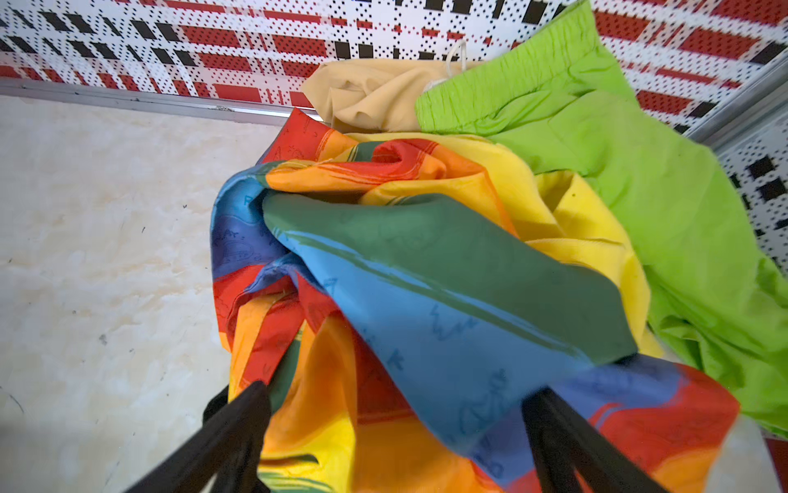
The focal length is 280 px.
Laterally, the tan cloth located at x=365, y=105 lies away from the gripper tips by 3.5 cm left.
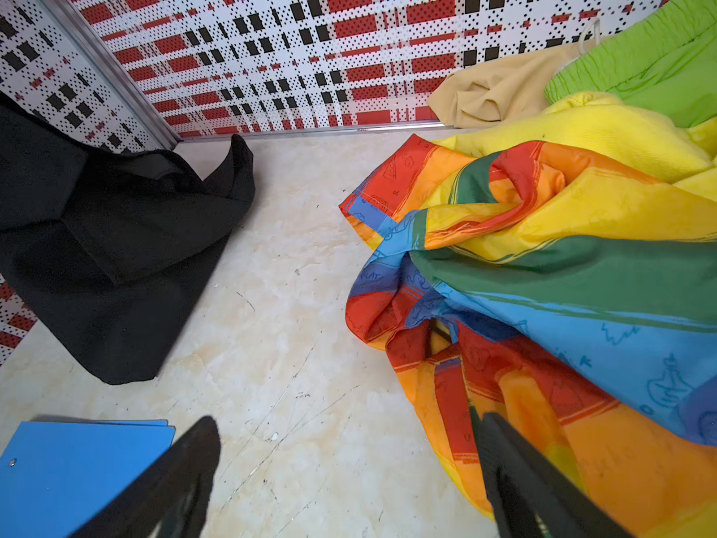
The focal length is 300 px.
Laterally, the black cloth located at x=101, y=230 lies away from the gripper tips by 30.2 cm left.
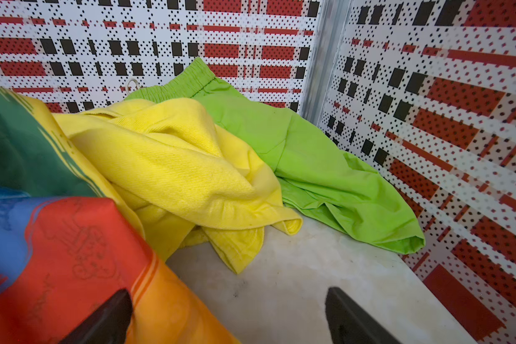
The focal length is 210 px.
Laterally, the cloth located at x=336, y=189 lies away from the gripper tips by 15.4 cm right.
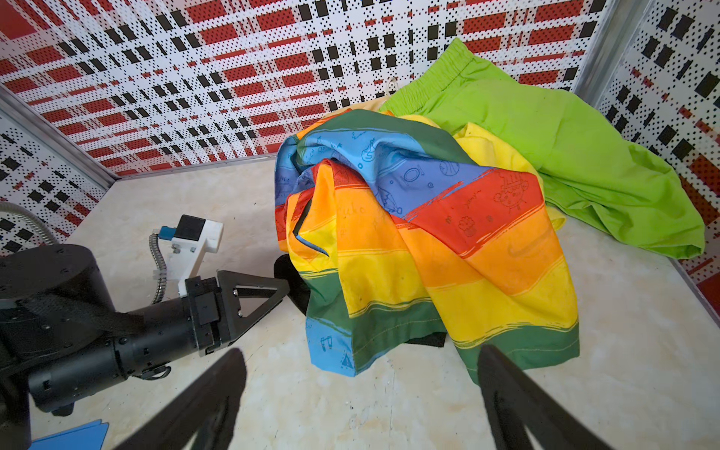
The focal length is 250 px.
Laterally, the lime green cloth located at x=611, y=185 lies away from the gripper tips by 34.5 cm right.
